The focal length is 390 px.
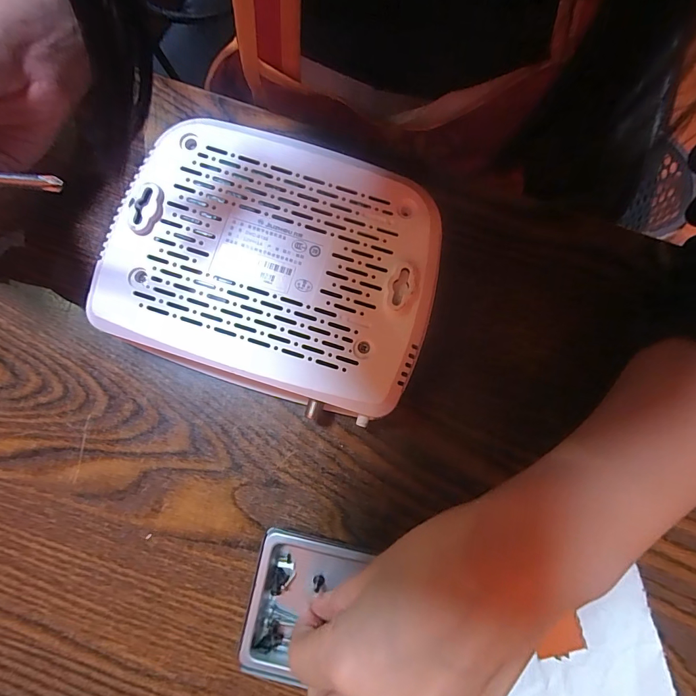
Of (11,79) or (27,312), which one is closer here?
(11,79)

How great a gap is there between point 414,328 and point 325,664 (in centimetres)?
14.2

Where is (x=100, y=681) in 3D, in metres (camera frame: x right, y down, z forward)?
(-0.127, 0.171, 0.201)

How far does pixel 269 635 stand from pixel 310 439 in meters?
0.099

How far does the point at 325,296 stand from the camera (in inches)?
7.92

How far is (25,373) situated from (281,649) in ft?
0.682

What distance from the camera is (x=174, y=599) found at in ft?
0.684

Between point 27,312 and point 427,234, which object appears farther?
point 27,312

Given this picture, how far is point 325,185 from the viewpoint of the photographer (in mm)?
207

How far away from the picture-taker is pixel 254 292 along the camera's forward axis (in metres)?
0.201

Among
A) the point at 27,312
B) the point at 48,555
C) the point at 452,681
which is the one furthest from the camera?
the point at 27,312

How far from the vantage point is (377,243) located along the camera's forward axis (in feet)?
0.671

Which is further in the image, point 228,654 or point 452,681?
point 228,654

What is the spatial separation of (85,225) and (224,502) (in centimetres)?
18.8

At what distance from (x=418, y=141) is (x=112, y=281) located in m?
0.228

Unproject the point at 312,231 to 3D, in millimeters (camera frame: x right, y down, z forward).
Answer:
(-19, -61, 205)

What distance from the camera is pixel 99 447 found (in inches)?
8.69

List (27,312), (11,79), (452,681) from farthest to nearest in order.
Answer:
(27,312) > (11,79) > (452,681)

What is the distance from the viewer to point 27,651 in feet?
0.667

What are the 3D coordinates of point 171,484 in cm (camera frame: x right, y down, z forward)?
(-9.9, 7.6, 21.9)

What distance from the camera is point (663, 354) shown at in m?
0.183

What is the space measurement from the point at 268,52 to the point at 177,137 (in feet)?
0.232

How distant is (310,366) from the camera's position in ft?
0.648
